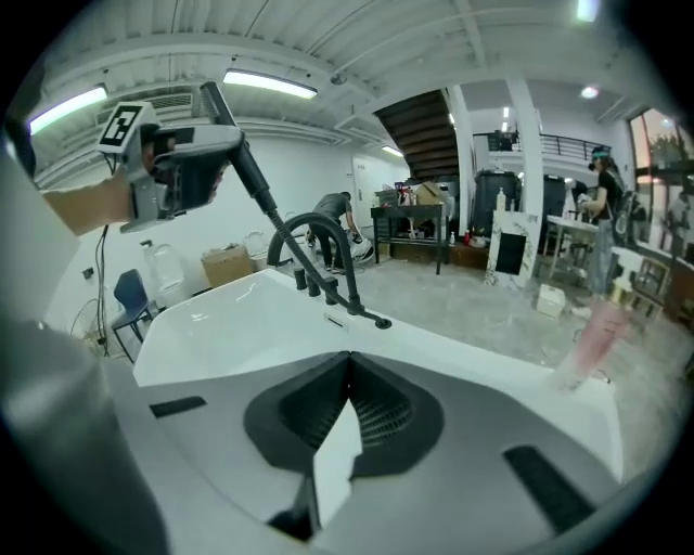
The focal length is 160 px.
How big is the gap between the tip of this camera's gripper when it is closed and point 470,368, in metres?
0.30

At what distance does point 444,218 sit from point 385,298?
4.496 feet

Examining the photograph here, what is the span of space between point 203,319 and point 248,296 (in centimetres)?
28.3

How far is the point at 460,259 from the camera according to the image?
2.00 meters

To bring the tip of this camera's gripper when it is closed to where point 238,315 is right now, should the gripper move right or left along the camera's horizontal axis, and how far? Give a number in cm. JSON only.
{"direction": "left", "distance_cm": 62.6}

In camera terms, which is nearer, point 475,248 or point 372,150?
point 475,248

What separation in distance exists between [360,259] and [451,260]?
136.2 centimetres

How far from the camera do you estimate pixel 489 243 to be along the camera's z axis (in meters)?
1.74

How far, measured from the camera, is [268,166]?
7.808 ft

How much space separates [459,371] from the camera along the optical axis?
0.850 feet

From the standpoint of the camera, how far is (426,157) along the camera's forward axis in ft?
9.48

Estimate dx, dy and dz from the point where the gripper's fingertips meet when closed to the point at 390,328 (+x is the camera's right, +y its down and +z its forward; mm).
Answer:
(108, 79, 280)

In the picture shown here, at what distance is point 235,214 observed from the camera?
86.63 inches

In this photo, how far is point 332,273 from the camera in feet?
7.79

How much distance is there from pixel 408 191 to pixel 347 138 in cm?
191.2

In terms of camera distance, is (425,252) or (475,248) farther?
(425,252)

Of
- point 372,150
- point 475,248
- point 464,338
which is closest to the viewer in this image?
point 464,338

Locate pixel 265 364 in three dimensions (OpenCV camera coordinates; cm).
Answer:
(-47.4, 50.0, 79.0)

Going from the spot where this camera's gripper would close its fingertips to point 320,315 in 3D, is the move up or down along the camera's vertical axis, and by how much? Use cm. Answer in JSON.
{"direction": "down", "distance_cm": 8.3}

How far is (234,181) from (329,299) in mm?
2814

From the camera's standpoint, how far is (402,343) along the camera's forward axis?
1.124 feet

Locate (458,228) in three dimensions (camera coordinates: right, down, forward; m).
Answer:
(1.692, -0.742, 2.236)

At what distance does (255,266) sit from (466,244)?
9.996 feet

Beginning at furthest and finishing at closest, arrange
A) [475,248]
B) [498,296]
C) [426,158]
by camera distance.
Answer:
[426,158]
[475,248]
[498,296]

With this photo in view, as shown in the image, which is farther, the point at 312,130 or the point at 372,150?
the point at 372,150

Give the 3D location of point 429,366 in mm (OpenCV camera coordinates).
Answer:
(171, 196, 303)

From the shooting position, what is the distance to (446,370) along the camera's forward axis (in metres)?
0.28
